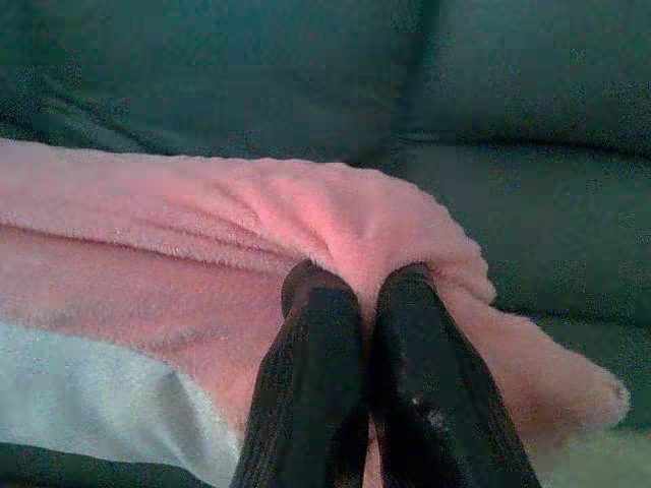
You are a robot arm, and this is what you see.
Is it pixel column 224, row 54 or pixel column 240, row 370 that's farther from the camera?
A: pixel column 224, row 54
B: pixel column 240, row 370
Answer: A
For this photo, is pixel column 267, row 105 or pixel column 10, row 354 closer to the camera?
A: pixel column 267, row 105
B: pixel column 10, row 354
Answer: B
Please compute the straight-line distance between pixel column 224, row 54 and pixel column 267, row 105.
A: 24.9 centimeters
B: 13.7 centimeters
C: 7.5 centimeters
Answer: C
